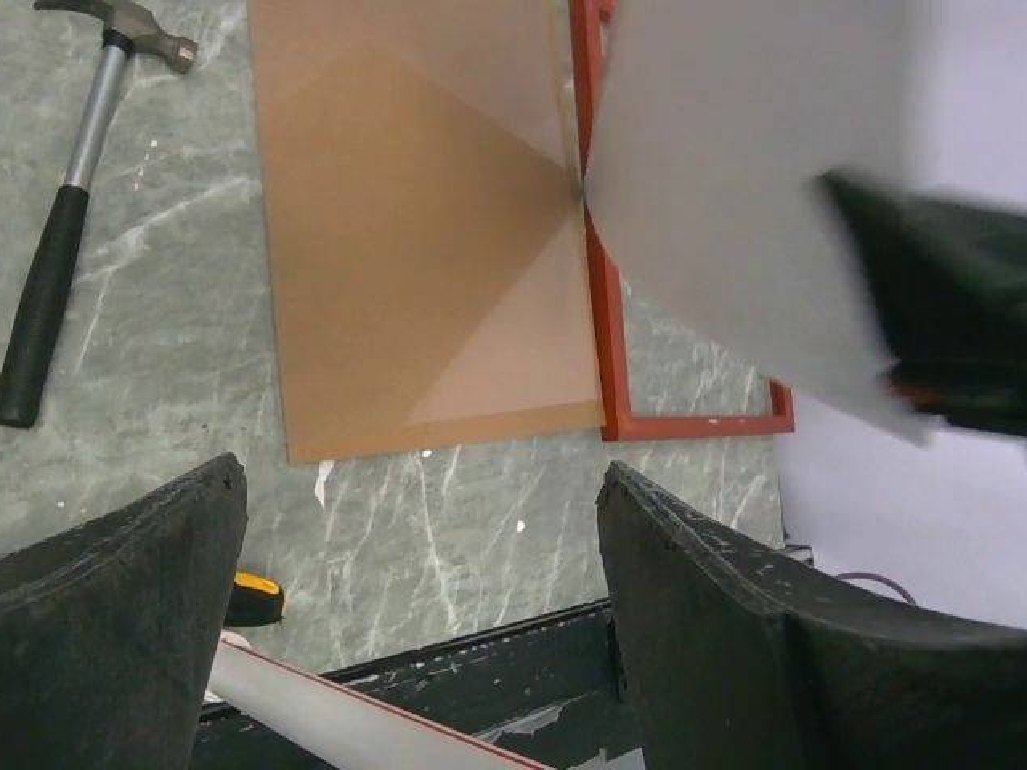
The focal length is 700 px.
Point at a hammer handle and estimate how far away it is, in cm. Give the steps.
Pixel: (15, 405)
Edge pixels: (9, 426), (78, 187)
Size in pixels = sqrt((78 - 9)**2 + (426 - 187)**2) = 249 px
Physical size ~ 12.8 cm
Distance from the camera = focal length * physical size / size in pixels = 700 * 12.8 / 249 = 36.0 cm
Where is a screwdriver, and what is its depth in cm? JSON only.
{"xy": [255, 605], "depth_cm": 37.9}
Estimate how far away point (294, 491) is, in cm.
43.2
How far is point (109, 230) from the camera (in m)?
0.380
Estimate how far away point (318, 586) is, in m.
0.436
